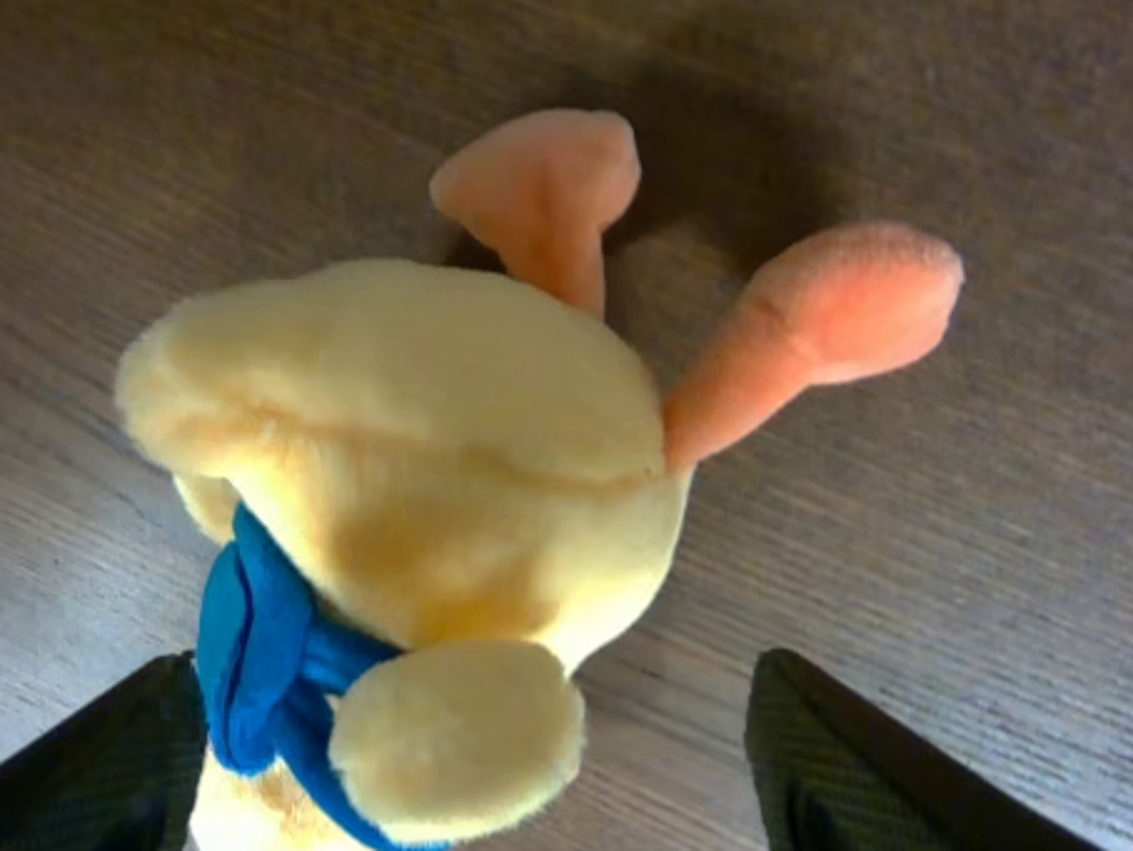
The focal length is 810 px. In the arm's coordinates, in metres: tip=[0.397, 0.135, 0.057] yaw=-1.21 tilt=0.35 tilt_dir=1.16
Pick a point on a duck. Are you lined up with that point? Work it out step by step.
Duck: at (430, 495)
Going straight down, the gripper lands at: (477, 698)
Gap right in the image ≈ -0.008 m
Gap up in the image ≈ 0.021 m
Image right, in the arm's axes = (cos(yaw), sin(yaw)) = (cos(-1.21), sin(-1.21)) = (0.353, -0.936)
Image up, in the arm's axes = (-sin(yaw), cos(yaw)) = (0.936, 0.353)
Move = gap right × image right + gap up × image up = -0.008 × (0.353, -0.936) + 0.021 × (0.936, 0.353) = (0.017, 0.015) m
Goal = tip + move = (0.397, 0.135) + (0.017, 0.015) = (0.414, 0.150) m
Length of the move = √(0.017² + 0.015²) = 0.023 m
Lined up (within 0.02 m)? 0.023 ≥ 0.02, so no
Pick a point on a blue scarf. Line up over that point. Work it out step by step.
Blue scarf: at (268, 662)
Going straight down, the gripper lands at: (477, 698)
Gap right in the image ≈ -0.031 m
Gap up in the image ≈ -0.004 m
Image right, in the arm's axes = (cos(yaw), sin(yaw)) = (cos(-1.21), sin(-1.21)) = (0.353, -0.936)
Image up, in the arm's axes = (-sin(yaw), cos(yaw)) = (0.936, 0.353)
Move = gap right × image right + gap up × image up = -0.031 × (0.353, -0.936) + (-0.004) × (0.936, 0.353) = (-0.015, 0.028) m
Goal = tip + move = (0.397, 0.135) + (-0.015, 0.028) = (0.382, 0.163) m
Length of the move = √((-0.015)² + 0.028²) = 0.032 m
Lined up before moving (within 0.02 m)? 0.032 ≥ 0.02, so no
